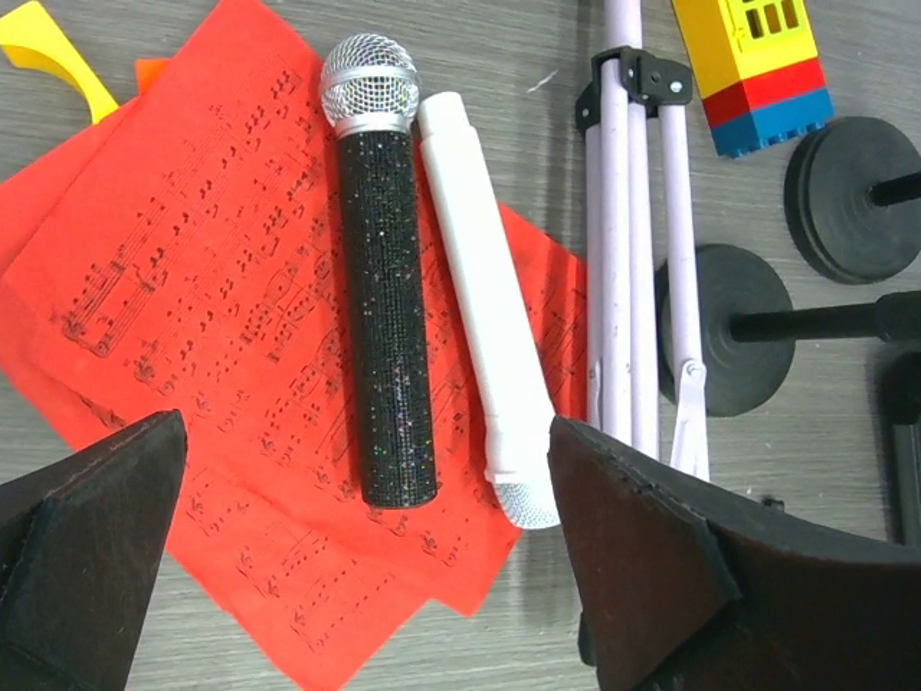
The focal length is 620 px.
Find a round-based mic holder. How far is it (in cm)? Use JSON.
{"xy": [861, 187], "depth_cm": 40.9}
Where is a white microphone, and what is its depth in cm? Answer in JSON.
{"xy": [517, 406], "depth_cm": 32.0}
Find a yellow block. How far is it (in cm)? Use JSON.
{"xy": [746, 35], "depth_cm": 36.8}
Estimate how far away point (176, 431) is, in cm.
14.3
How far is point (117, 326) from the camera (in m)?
0.289
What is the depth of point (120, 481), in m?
0.111
